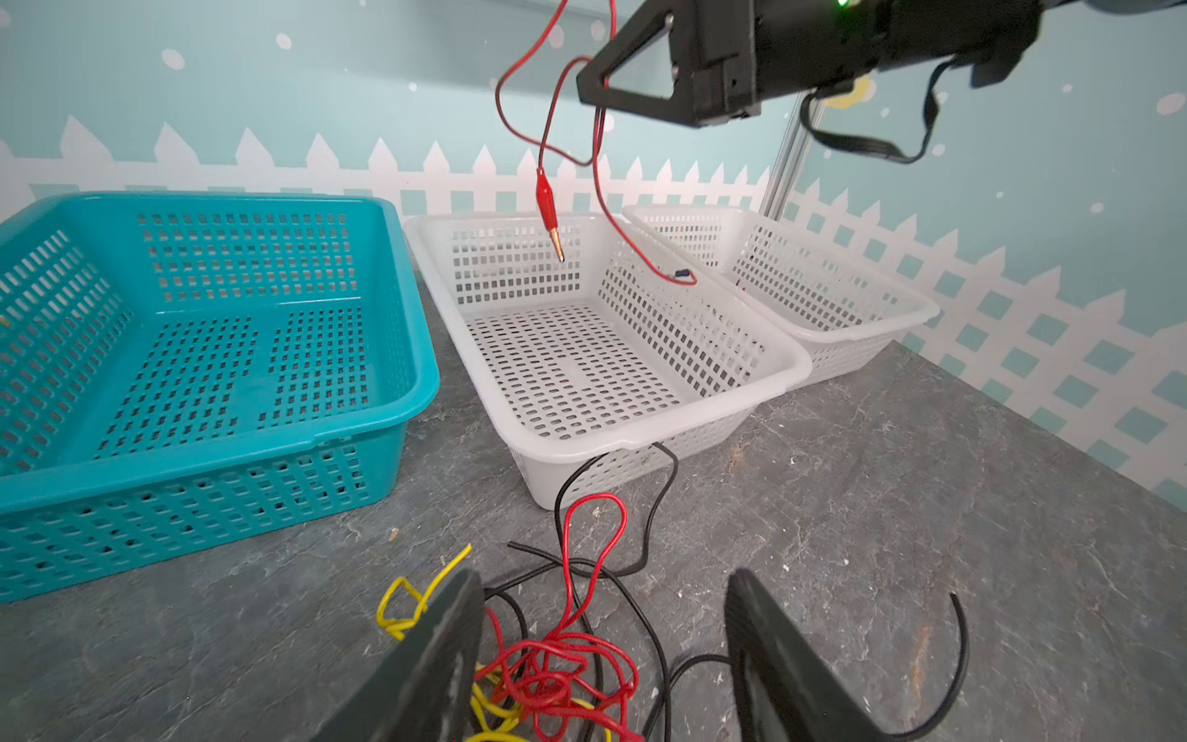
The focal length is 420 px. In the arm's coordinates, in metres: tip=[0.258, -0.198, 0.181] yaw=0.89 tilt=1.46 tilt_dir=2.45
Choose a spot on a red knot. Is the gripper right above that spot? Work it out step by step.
Red knot: pixel (558, 676)
Where the gripper would land: below the image
Offset right in the image ≈ 0.001 m
Offset up in the image ≈ 0.033 m
Image right, in the arm's axes = (cos(yaw), sin(yaw)) = (cos(0.89), sin(0.89)) = (0.629, 0.777)
Image up, in the arm's axes = (-sin(yaw), cos(yaw)) = (-0.777, 0.629)
Move = offset right · image right + offset up · image up = 0.001 · (0.629, 0.777) + 0.033 · (-0.777, 0.629) = (-0.025, 0.022) m
Goal = tip + move = (0.258, -0.198) + (-0.025, 0.022) = (0.233, -0.176) m
Length of the move = √((-0.025)² + 0.022²) = 0.033 m
Lined up (within 0.02 m)? 0.033 ≥ 0.02, so no
